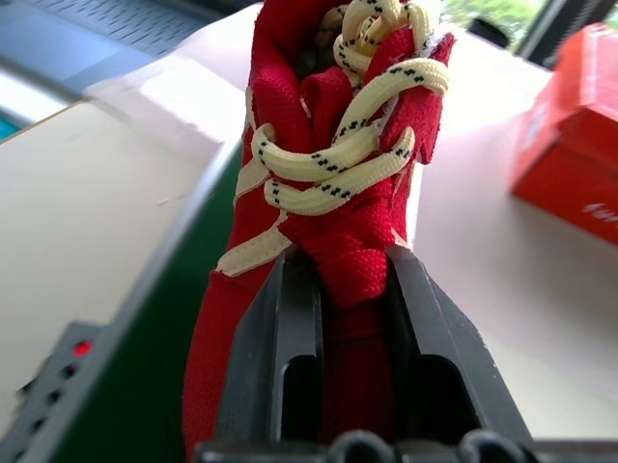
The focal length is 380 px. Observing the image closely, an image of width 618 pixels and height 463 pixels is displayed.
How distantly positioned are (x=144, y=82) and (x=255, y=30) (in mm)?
249

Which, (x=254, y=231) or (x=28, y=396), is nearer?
(x=254, y=231)

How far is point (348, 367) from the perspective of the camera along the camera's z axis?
0.072m

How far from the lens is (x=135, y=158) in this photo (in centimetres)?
27.6

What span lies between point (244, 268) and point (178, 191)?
7.03 inches

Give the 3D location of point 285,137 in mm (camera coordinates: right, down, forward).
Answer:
(-5, -23, 91)

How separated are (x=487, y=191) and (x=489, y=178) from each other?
15mm

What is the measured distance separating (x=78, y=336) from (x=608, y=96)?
1.079 ft

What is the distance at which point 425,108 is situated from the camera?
0.268 ft

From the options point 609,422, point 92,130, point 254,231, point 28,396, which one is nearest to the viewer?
point 254,231

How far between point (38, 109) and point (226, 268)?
14.88 inches

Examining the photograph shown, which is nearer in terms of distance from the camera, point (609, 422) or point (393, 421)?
point (393, 421)

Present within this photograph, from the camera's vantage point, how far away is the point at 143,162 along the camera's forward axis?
27.5 cm

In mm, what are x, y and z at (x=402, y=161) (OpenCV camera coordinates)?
(19, -15, 77)

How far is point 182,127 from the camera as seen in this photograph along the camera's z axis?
301mm

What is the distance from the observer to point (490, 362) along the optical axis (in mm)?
62

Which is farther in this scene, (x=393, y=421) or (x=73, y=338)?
(x=73, y=338)

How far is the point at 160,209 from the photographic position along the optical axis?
249 mm

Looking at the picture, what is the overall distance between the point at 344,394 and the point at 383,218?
0.035 m

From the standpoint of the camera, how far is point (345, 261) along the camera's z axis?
2.84 inches

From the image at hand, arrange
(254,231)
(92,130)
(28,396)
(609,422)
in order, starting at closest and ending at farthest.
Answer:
(254,231)
(28,396)
(609,422)
(92,130)

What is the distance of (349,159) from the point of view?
0.077 metres

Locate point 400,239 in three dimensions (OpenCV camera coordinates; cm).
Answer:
(2.0, 0.1, 8.3)
